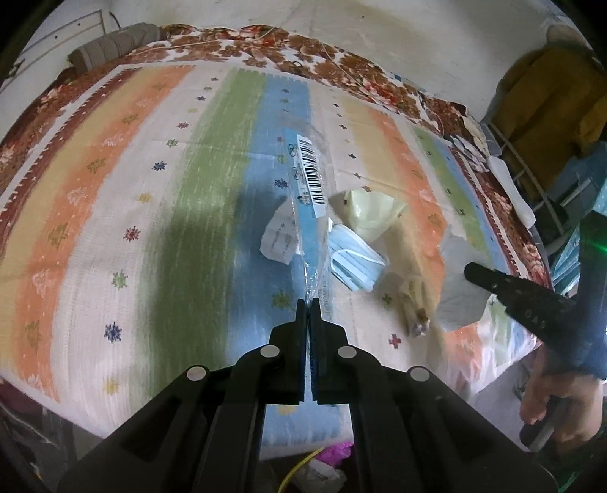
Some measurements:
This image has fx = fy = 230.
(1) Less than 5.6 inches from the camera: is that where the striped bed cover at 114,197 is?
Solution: No.
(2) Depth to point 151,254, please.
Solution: It's about 8.9 inches away.
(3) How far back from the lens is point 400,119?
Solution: Roughly 27.6 inches.
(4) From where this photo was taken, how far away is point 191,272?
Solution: 9.3 inches from the camera.
